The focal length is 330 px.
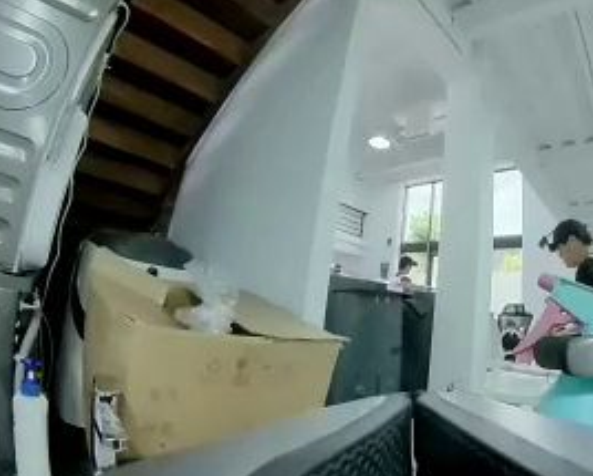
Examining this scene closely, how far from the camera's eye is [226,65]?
5.965ft

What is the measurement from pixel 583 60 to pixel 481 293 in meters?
1.680

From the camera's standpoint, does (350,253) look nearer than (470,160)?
No

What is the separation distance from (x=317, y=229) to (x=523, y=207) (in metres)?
3.799

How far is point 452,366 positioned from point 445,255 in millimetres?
574

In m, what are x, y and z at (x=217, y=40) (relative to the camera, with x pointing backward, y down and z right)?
(-1.680, -1.023, -0.458)

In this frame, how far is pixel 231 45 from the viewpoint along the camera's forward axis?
5.653 feet

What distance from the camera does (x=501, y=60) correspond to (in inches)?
69.08

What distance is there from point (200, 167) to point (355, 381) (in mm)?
1762

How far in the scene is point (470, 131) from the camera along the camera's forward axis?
5.404ft

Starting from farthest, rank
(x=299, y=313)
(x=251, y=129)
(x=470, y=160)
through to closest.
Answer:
1. (x=251, y=129)
2. (x=470, y=160)
3. (x=299, y=313)

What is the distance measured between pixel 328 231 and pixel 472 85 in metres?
1.356

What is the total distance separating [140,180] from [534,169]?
3317 millimetres

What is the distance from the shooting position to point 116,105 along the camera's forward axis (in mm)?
1819

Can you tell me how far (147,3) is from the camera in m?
1.446

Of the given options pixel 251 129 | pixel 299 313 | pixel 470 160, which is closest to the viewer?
pixel 299 313

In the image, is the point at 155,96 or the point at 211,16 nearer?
the point at 211,16

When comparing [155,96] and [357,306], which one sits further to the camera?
[155,96]

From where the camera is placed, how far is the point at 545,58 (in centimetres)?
159.0

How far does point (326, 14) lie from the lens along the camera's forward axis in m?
1.573

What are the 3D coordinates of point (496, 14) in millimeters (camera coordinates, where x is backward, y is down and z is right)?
(-1311, -1182, 950)

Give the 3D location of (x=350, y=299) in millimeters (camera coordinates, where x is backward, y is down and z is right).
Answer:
(-1395, 264, 221)

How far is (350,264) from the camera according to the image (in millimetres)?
4013
